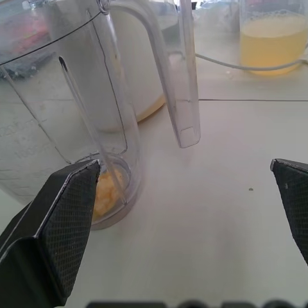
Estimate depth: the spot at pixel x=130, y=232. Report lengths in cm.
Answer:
21.2
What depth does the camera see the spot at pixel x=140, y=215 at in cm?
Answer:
22.2
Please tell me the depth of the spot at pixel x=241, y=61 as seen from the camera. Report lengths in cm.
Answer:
35.9
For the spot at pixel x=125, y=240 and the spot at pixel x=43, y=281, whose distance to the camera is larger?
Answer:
spot at pixel x=125, y=240
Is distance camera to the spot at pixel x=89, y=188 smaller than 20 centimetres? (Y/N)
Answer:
Y
